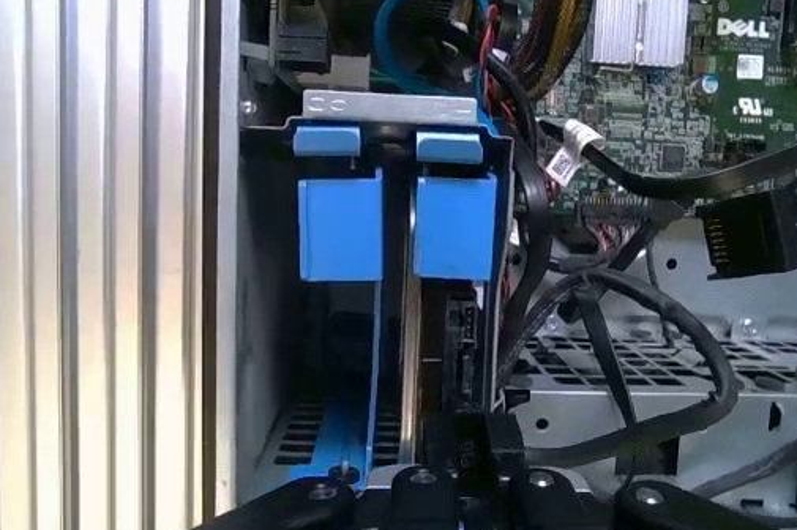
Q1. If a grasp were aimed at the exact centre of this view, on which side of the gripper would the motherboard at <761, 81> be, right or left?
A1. right

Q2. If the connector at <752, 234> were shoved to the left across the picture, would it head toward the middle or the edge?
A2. the middle

